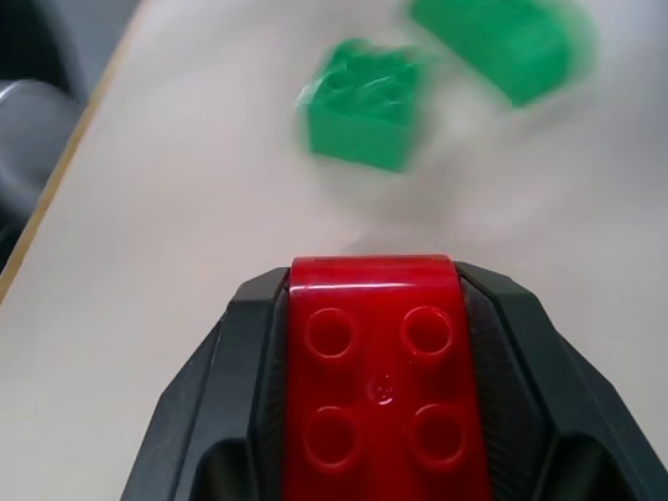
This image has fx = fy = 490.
(1) Say how far the red block @ (385,405) is from the point at (563,78). [inches] No need to be exact. Spell it out.
Solution: Five inches
(2) What's the distance between the point at (517,307) and the point at (434,175) in inches? No need to be exact. Spell it out.
Solution: Three inches
(3) The red block @ (385,405) — depth in inches? No need to be exact. Spell it out.
Solution: Three inches
(4) How much distance separates the camera from the point at (252,285) in inches? No need to be exact. Spell it out.
Solution: Three inches
(5) The point at (323,322) — depth in inches? No need to be exact. Spell it out.
Solution: Three inches
(6) distance from the point at (583,76) to the point at (240,360) in inches? No need to be exact. Spell it out.
Solution: Six inches
